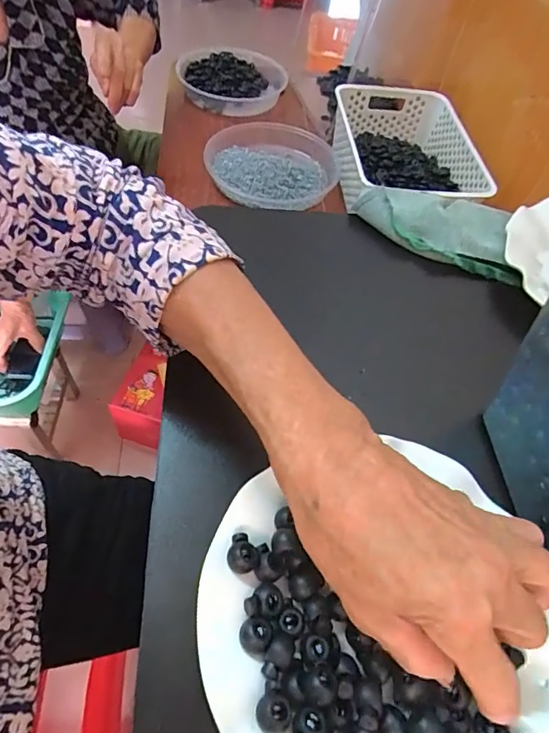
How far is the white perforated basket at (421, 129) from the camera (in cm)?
80.6
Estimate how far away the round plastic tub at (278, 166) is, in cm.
85.5
